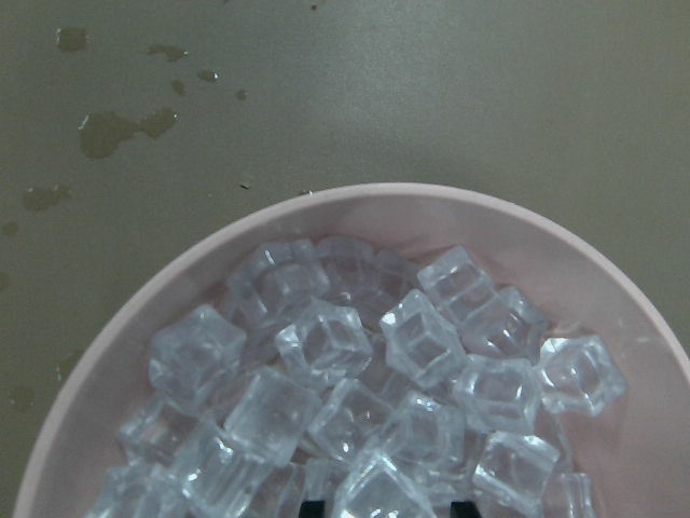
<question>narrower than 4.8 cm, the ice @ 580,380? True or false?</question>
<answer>true</answer>
